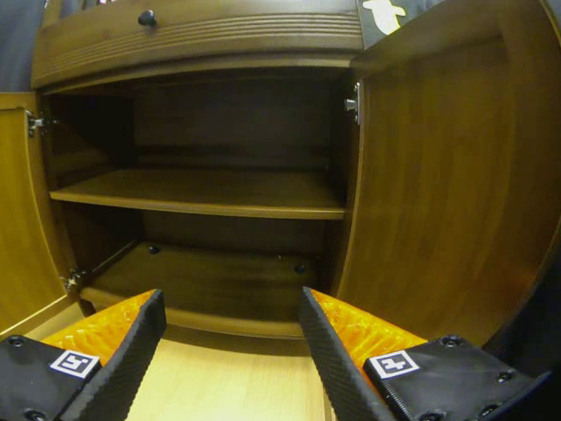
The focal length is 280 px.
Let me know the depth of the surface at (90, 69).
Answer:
Estimated at 0.292 m.
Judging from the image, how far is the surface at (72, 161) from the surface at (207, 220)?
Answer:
That's roughly 0.415 m.
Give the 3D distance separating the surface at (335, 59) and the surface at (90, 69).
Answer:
0.364 m or so.
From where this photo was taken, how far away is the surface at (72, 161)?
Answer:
Somewhere near 0.450 m.
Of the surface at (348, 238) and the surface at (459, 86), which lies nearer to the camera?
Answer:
The surface at (459, 86) is closer to the camera.
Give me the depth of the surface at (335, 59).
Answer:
The surface at (335, 59) sits about 0.301 m away.
